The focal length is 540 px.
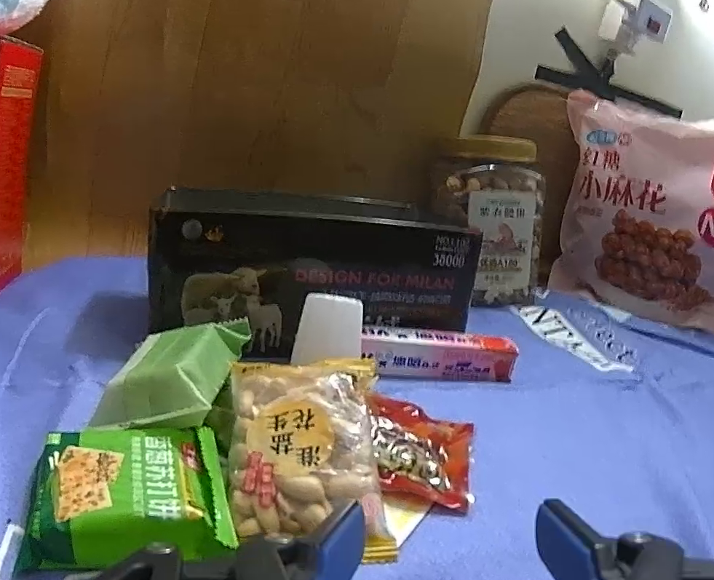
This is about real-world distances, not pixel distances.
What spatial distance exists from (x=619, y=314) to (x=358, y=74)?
333mm

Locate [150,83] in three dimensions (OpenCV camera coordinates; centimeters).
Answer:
(-19.1, -19.0, 44.0)

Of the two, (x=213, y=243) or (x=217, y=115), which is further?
(x=217, y=115)

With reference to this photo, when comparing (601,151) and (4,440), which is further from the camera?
(601,151)

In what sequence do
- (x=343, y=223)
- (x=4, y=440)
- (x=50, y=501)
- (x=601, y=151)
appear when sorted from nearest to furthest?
1. (x=50, y=501)
2. (x=4, y=440)
3. (x=343, y=223)
4. (x=601, y=151)

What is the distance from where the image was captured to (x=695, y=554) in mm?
169

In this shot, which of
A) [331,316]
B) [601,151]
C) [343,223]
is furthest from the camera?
[601,151]

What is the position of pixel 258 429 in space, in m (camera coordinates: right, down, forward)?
(-0.038, 0.050, 0.194)

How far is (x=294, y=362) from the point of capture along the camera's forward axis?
271 mm

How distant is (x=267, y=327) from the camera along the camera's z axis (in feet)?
1.007

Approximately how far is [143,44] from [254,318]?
0.302m

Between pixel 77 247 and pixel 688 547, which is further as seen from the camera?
pixel 77 247

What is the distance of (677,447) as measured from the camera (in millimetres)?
254

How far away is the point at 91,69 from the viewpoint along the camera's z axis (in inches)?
16.50

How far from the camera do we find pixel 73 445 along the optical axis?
178 mm

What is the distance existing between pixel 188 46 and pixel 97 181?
143mm

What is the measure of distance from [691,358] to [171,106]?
50.5 centimetres

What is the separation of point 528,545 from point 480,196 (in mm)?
330

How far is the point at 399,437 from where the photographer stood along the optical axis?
0.224 m

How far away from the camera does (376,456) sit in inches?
7.91

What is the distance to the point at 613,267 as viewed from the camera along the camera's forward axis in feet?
1.660

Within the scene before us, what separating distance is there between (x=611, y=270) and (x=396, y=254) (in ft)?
0.989

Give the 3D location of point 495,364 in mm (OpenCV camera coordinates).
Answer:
(82, 44, 314)
